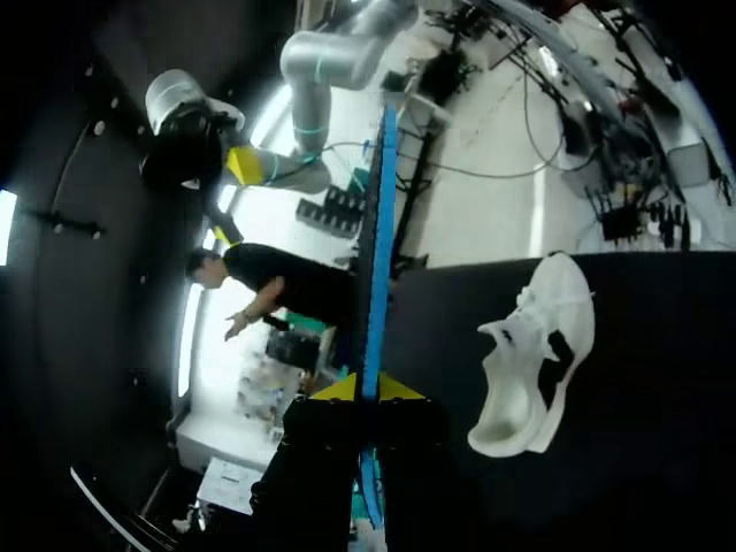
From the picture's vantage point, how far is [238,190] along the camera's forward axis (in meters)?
2.853

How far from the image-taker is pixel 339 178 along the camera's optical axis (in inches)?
117.63

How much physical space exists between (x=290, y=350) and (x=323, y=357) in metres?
0.409

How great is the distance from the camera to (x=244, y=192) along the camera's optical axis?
113.04 inches

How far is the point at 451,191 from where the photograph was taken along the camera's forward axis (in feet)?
7.903

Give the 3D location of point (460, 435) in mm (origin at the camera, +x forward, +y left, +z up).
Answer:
(380, -178, -298)

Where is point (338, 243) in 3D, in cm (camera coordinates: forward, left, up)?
(319.3, 40.2, 51.8)

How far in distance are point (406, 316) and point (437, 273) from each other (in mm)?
200

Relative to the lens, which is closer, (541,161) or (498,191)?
(541,161)

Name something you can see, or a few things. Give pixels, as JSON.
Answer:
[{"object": "insole", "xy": [376, 240]}]

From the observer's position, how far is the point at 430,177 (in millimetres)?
3096

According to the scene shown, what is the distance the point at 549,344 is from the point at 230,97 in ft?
13.475

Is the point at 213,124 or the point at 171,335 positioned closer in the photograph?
the point at 213,124

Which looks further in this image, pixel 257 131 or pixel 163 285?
pixel 257 131

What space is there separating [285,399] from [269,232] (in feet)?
7.805

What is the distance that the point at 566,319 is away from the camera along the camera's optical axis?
0.223 meters

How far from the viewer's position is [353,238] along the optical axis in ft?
9.769

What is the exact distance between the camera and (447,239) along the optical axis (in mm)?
2207
